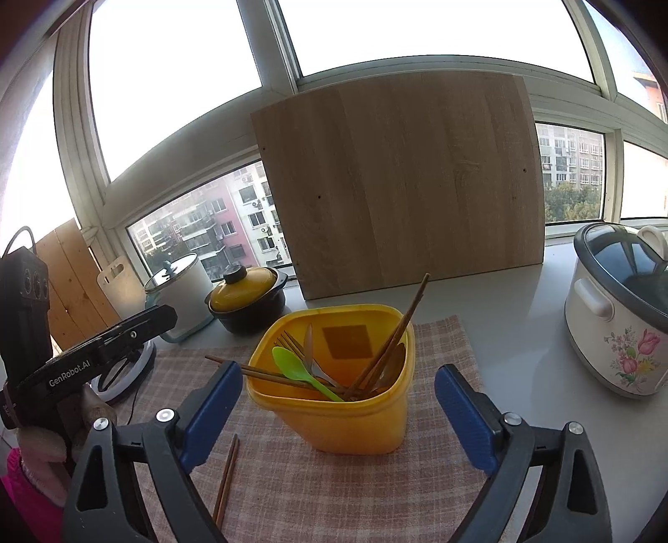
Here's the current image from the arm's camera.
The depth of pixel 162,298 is 47.9 cm.
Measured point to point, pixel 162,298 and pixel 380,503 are 55.8 cm apart.
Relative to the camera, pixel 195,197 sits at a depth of 59.3 cm.
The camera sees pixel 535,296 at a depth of 37.1 cm.
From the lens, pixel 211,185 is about 57.3 cm away.
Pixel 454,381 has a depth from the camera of 9.1 cm.
